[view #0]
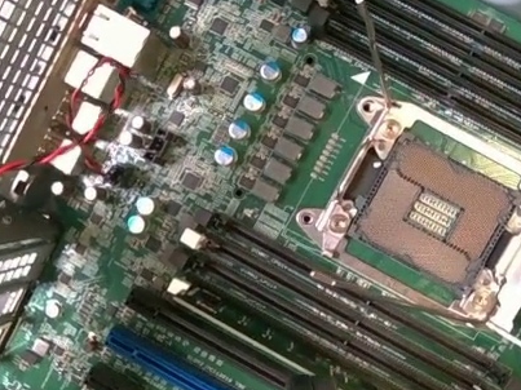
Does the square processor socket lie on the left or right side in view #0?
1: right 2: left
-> 1
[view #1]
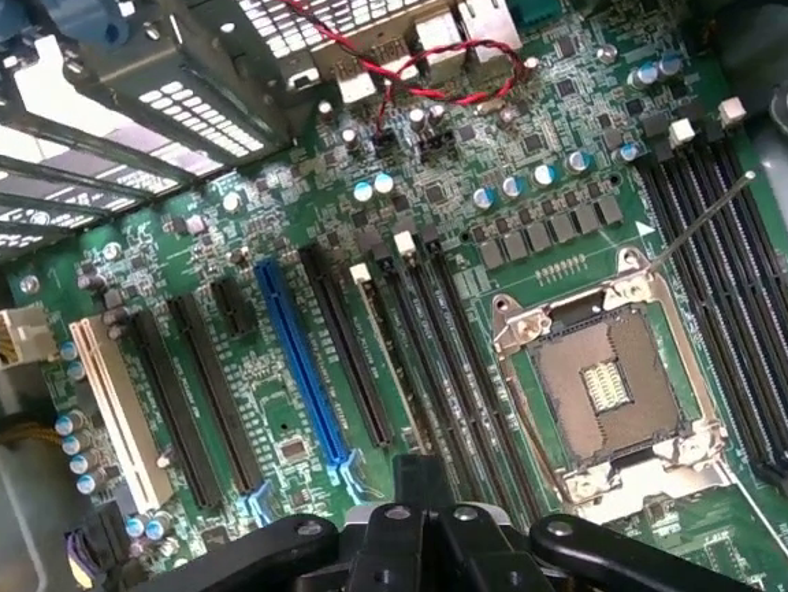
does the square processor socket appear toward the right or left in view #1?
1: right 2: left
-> 1
